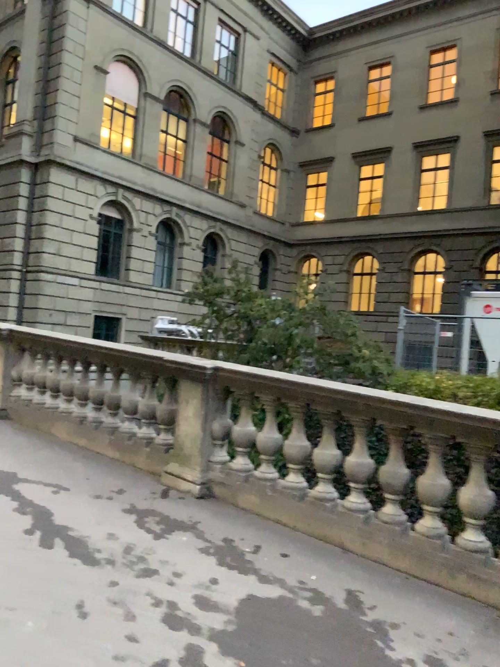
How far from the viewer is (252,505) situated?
162 inches

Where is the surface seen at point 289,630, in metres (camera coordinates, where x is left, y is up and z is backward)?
(-0.19, -1.46, -2.67)

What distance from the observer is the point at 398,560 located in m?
3.40

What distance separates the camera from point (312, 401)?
153 inches

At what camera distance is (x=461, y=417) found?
10.5 ft

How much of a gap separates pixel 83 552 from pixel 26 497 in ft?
3.21

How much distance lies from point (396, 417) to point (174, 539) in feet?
5.26

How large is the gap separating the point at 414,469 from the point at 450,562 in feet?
1.83

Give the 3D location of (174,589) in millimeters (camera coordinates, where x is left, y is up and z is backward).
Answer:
(394, -1389, -2936)

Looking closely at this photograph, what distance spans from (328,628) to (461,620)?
741 mm

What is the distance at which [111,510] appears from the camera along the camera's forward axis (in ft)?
12.8

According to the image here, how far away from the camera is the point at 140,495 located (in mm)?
4230

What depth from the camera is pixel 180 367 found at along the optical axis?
15.1 feet

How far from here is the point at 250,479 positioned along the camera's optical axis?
4188mm

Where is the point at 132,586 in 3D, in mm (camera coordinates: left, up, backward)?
(611, -1366, -2916)

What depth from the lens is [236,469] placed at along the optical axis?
426cm

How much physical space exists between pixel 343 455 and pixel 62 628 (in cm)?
201
